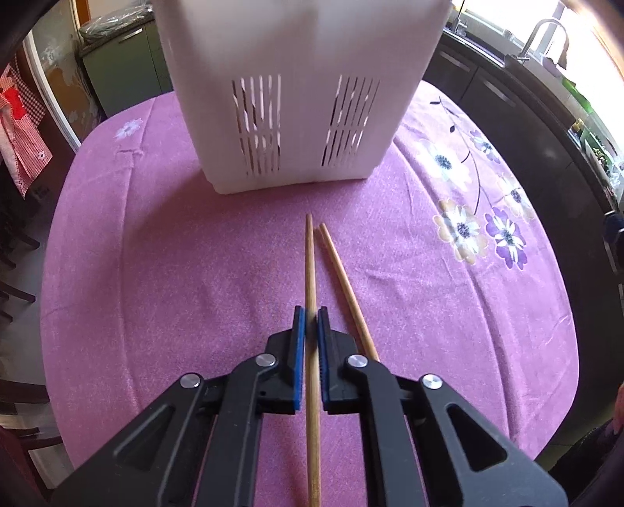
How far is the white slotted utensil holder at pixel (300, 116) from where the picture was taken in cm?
11.9 cm
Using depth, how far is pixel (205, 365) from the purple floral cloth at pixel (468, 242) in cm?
22.6 cm
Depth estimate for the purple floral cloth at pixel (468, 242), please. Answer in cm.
18.0 cm
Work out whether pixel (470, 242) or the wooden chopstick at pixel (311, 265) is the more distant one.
pixel (470, 242)
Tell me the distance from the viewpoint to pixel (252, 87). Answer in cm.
9.4 cm
